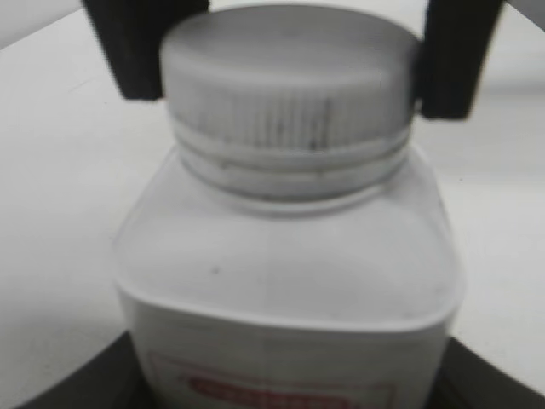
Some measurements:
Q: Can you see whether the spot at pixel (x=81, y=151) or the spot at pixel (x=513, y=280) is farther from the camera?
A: the spot at pixel (x=81, y=151)
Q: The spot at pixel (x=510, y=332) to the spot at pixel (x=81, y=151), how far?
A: roughly 9.8 inches
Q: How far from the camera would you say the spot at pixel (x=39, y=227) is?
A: roughly 8.3 inches
